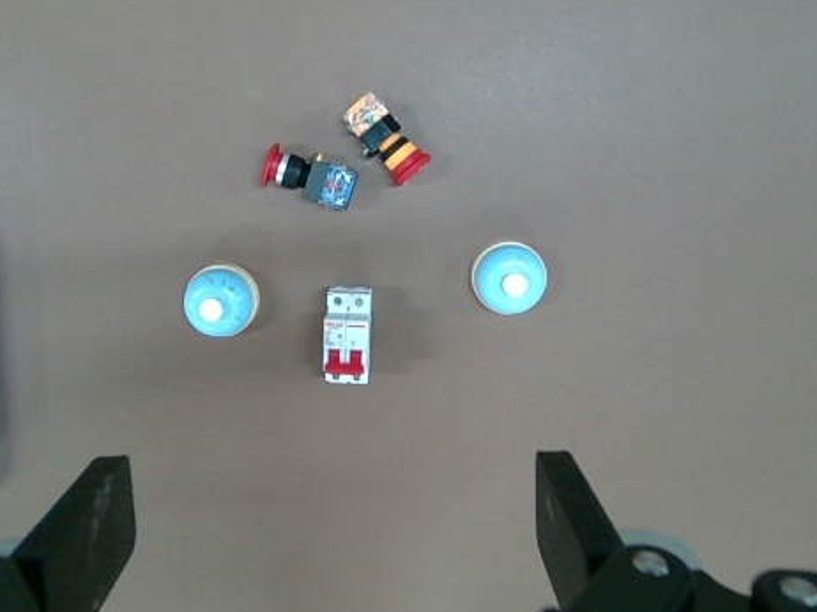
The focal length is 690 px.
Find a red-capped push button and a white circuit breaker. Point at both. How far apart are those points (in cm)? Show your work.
Red-capped push button: pixel (313, 175), depth ≈ 57.1 cm
White circuit breaker: pixel (345, 335), depth ≈ 54.7 cm
Gap in the image plane ≈ 13.1 cm
Depth gap = 57.1 − 54.7 = 2.4 cm
Total distance = √(gap in the image plane² + depth gap²) = √(13.1² + 2.4²) = 13.3 cm
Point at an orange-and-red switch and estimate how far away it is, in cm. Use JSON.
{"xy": [386, 140], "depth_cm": 57.2}
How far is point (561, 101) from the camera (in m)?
0.587
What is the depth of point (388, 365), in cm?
61.4
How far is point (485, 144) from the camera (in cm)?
59.3
